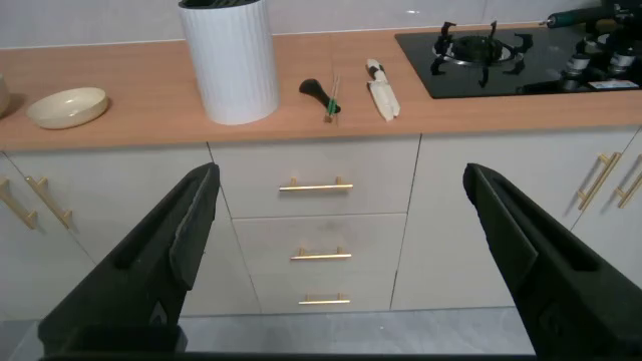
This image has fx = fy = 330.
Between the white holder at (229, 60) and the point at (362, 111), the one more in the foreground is the white holder at (229, 60).
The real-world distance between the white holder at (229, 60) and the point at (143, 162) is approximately 268 millimeters.
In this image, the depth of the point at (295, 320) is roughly 1044 millimeters.
